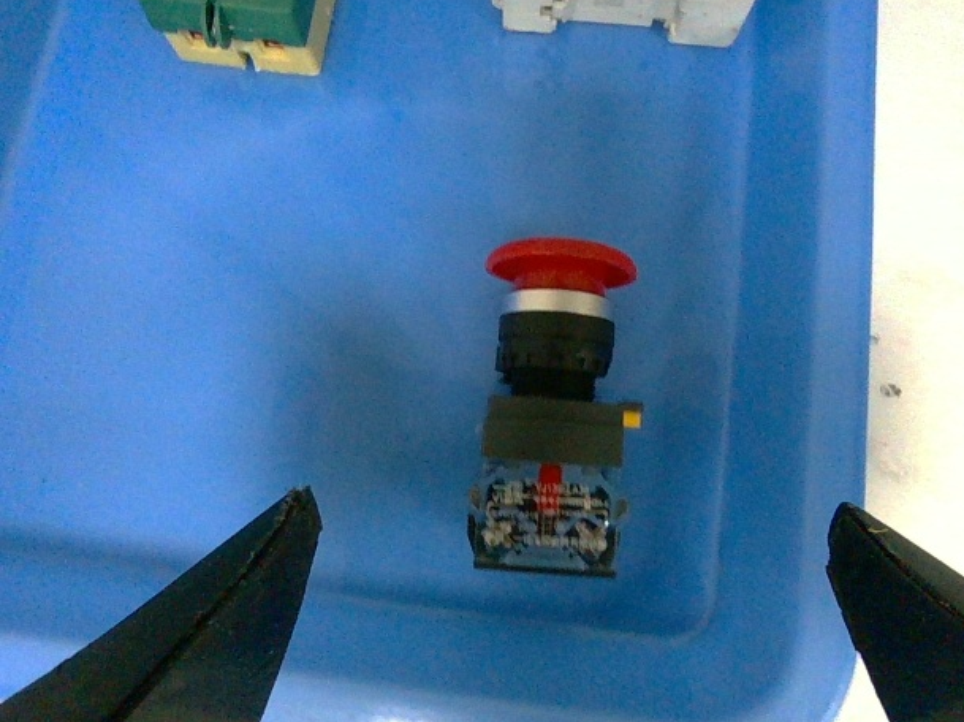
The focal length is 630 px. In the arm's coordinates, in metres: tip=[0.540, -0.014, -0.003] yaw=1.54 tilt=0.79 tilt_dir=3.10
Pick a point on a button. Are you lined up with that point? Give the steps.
Button: pixel (554, 420)
Where the gripper would land if lowered straight down: (539, 508)
Gap right in the image ≈ 0.003 m
Gap up in the image ≈ 0.019 m
Image right, in the arm's axes = (cos(yaw), sin(yaw)) = (cos(1.54), sin(1.54)) = (0.031, 1.000)
Image up, in the arm's axes = (-sin(yaw), cos(yaw)) = (-1.000, 0.031)
Move = gap right × image right + gap up × image up = 0.003 × (0.031, 1.000) + 0.019 × (-1.000, 0.031) = (-0.019, 0.004) m
Goal = tip + move = (0.540, -0.014) + (-0.019, 0.004) = (0.521, -0.010) m
Distance to move = √((-0.019)² + 0.004²) = 0.019 m
Lined up (within 0.02 m)? 0.019 < 0.02, so yes
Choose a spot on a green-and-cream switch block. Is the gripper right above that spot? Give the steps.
Green-and-cream switch block: pixel (239, 7)
Where the gripper would land if lowered straight down: (539, 508)
Gap right in the image ≈ -0.082 m
Gap up in the image ≈ 0.128 m
Image right, in the arm's axes = (cos(yaw), sin(yaw)) = (cos(1.54), sin(1.54)) = (0.031, 1.000)
Image up, in the arm's axes = (-sin(yaw), cos(yaw)) = (-1.000, 0.031)
Move = gap right × image right + gap up × image up = -0.082 × (0.031, 1.000) + 0.128 × (-1.000, 0.031) = (-0.131, -0.078) m
Goal = tip + move = (0.540, -0.014) + (-0.131, -0.078) = (0.409, -0.092) m
Distance to move = √((-0.131)² + (-0.078)²) = 0.152 m
Lined up (within 0.02 m)? 0.152 ≥ 0.02, so no
